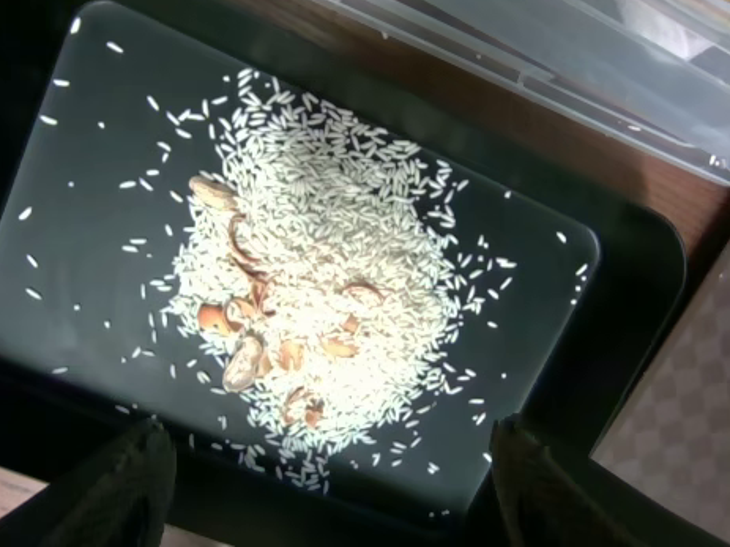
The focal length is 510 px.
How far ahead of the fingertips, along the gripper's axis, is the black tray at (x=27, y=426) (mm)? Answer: 89 mm
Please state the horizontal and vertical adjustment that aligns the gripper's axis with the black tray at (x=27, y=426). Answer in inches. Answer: Left by 4.9 in, down by 3.2 in
